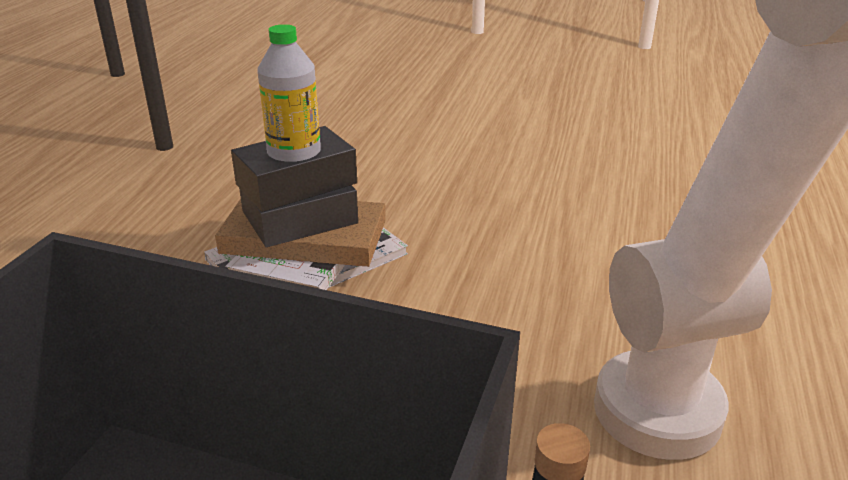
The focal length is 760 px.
[request] Along the viewing direction, how far away is the bottle @ <288, 98> (inches)? Roughly is fine. Digits only.
[reply] 33
[request] The bottle @ <288, 98> is how far from the box @ <294, 176> (inches)? Roughly is fine. Digits only.
[reply] 4
[request] Tell me by how much the spot at pixel <220, 216> is farther from the camera than the box @ <294, 176>. Use inches. Roughly is fine. Digits only.
[reply] 8
